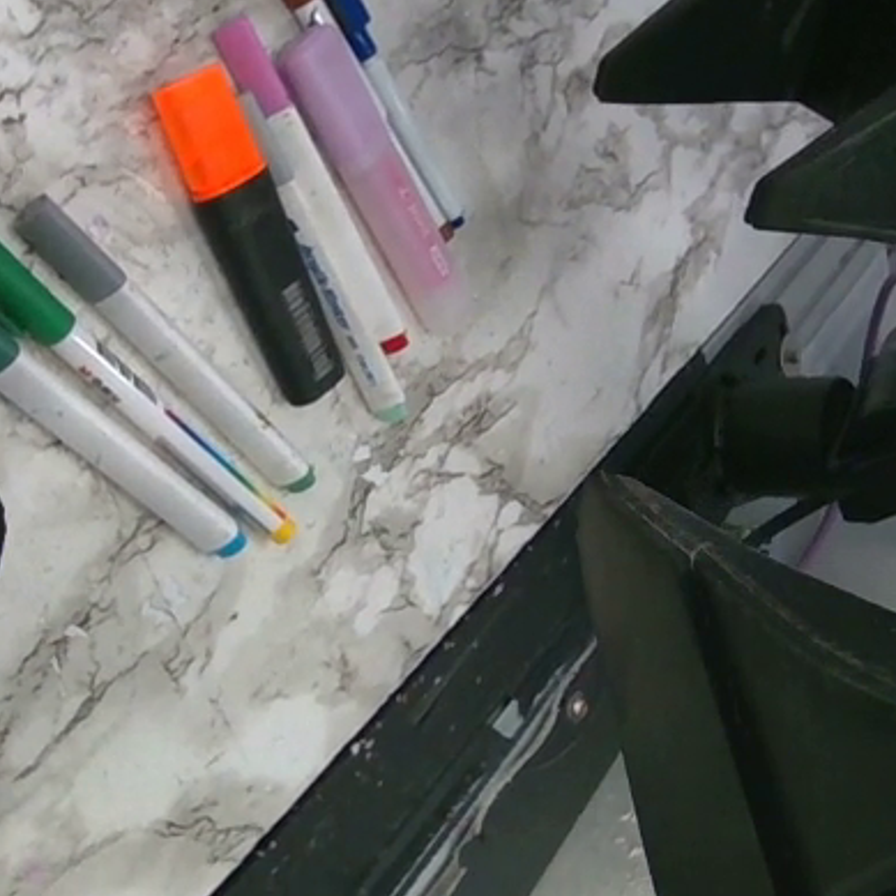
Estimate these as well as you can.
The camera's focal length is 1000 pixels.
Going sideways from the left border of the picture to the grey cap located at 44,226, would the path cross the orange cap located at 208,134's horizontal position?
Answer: no
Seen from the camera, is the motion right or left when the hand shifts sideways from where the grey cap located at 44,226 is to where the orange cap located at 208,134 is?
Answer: right
